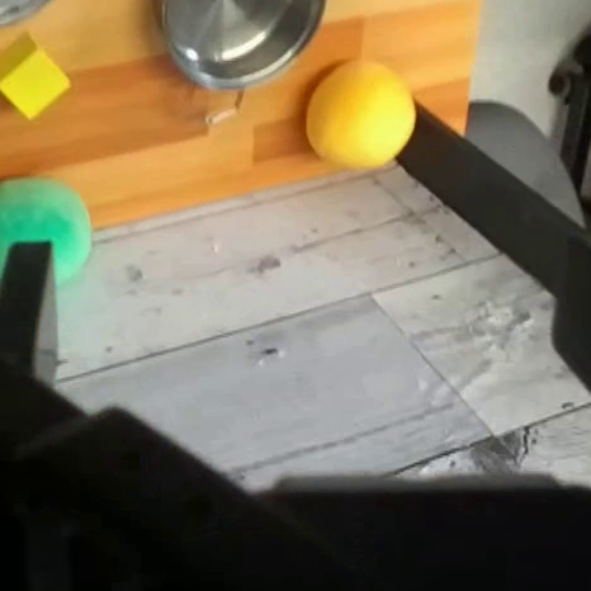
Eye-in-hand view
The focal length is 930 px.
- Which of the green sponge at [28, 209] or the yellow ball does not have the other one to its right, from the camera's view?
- The yellow ball
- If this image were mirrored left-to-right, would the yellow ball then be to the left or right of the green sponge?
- Left
